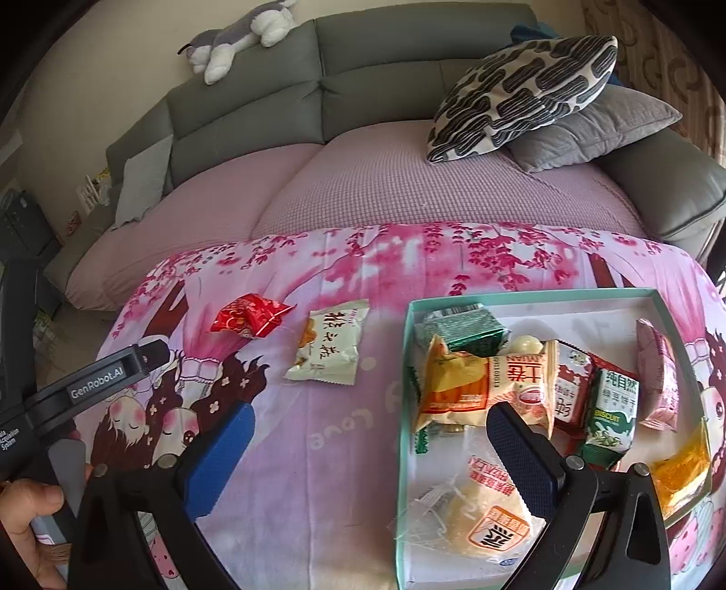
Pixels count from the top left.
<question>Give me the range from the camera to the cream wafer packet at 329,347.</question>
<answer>246 mm</answer>
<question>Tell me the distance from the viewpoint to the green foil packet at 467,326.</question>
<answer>204 mm</answer>
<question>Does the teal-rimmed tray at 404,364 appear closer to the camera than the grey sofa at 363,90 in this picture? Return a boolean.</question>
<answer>True</answer>
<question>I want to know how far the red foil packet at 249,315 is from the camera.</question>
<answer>249 mm</answer>
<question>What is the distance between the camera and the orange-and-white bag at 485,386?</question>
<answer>148 mm</answer>
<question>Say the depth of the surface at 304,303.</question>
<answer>305 mm</answer>
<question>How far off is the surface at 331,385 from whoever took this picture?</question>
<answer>240 mm</answer>
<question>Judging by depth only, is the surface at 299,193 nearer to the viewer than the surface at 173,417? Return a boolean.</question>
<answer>False</answer>
